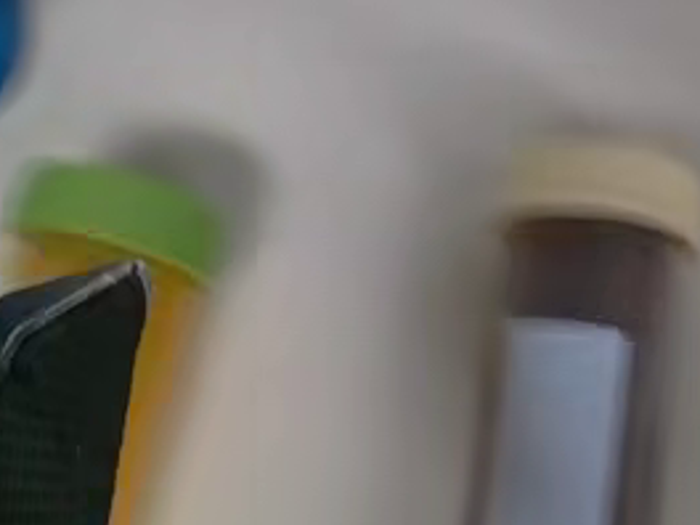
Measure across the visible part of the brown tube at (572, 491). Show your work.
Real size: about 2.5 cm
Opposite edges: (476, 479), (655, 502)
Apparent size = sqrt((655 - 476)^2 + (502 - 479)^2) = 180 px
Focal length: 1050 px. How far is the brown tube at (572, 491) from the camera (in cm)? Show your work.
Distance = focal length * real size / apparent size = 1050 * 2.5 / 180 = 14.6 cm
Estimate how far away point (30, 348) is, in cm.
7.4
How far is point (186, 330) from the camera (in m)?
0.171
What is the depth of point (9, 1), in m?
0.205
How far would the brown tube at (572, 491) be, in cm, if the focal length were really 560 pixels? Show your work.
Distance = focal length * real size / apparent size = 560 * 2.5 / 180 = 7.8 cm
